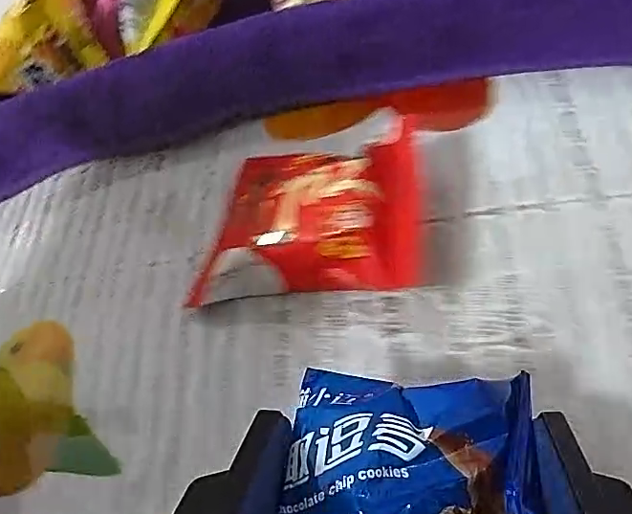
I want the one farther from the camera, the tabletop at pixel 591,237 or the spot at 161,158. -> the spot at 161,158
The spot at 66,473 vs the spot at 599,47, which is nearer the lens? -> the spot at 66,473
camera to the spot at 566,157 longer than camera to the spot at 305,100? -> no
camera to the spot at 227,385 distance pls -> 157 millimetres
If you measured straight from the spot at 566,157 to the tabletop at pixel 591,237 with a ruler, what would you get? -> 31 millimetres
